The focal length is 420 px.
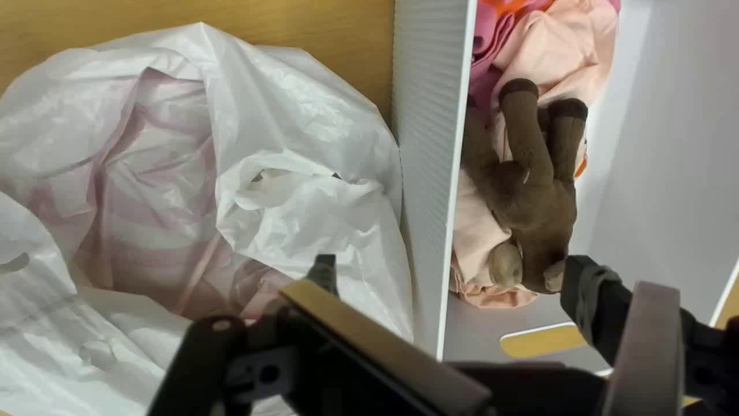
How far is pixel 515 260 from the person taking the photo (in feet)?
1.259

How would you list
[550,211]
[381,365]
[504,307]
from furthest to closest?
[504,307], [550,211], [381,365]

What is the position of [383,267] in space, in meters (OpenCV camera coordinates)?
(0.010, 0.045, 0.339)

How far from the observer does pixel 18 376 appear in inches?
10.04

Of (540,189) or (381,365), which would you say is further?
(540,189)

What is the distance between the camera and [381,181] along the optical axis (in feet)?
1.190

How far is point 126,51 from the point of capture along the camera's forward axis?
11.97 inches

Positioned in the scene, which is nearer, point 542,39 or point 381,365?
point 381,365

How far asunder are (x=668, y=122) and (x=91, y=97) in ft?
1.705

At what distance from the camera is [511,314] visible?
0.462 metres

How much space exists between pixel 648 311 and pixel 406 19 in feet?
0.934

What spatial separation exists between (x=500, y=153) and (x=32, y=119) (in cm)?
36.2

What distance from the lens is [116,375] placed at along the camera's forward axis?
279mm

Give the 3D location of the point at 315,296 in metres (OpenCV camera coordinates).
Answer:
(-0.015, 0.023, 0.112)

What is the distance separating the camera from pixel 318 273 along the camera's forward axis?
0.137m

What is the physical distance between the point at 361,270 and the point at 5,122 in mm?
272

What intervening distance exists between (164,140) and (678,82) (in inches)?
18.89

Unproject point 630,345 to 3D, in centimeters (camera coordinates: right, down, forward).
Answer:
(5.7, 3.0, 9.3)

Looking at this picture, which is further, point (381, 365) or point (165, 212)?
point (165, 212)

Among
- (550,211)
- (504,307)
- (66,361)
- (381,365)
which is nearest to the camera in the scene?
(381,365)

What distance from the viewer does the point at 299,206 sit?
1.060 ft

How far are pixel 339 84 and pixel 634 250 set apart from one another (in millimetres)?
398

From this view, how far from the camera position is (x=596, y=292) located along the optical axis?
140 millimetres
